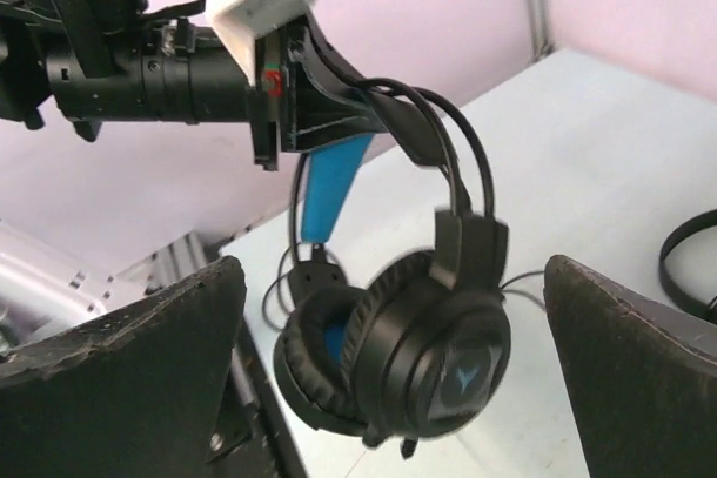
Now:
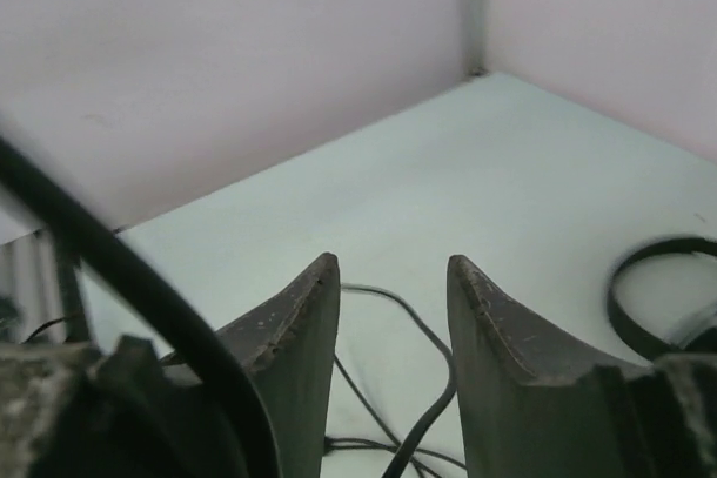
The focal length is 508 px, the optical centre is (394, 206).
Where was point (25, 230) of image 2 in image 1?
[179, 234]
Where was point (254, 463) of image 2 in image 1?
on the gripper
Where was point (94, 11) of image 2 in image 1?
hidden
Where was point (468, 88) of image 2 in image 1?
[539, 67]
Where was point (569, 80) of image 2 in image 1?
[634, 52]
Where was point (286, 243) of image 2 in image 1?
[381, 232]
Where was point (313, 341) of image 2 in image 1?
on the gripper
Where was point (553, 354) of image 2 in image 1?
on the gripper
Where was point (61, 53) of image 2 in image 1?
hidden
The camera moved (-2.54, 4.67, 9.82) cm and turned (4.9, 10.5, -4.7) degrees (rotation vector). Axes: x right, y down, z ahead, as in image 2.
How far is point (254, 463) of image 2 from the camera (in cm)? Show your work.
In image 1: it moves with the camera, so can't triangulate
Estimated depth: about 6.4 cm
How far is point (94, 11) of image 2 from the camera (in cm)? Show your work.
In image 1: hidden, so can't triangulate
Estimated depth: about 58.1 cm
